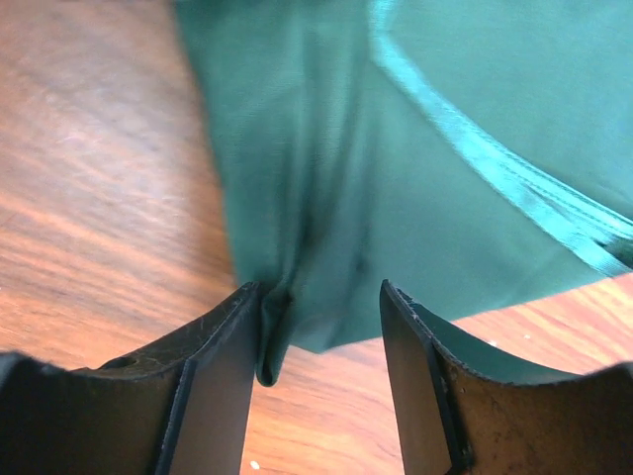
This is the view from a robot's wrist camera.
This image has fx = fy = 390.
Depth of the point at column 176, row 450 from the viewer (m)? Around 0.066 m
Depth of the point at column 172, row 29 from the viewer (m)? Around 0.126 m
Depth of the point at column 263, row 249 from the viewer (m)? Around 0.157 m
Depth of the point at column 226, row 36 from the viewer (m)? Around 0.127 m
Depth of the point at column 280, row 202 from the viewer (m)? Around 0.152 m
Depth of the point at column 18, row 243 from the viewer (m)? Around 0.142 m
